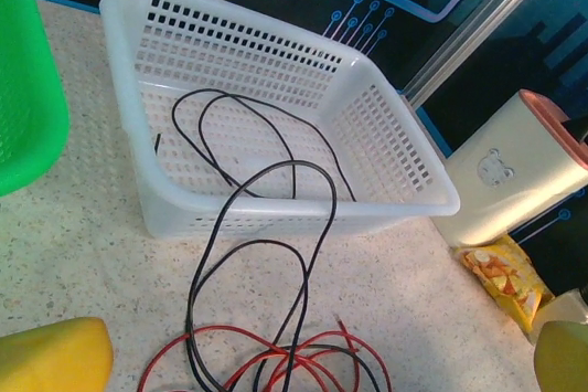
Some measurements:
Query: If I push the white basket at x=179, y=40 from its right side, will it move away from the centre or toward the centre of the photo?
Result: Away from the centre.
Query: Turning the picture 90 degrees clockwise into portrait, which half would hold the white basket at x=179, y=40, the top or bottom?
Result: Top.
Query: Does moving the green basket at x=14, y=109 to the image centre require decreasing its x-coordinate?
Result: No.
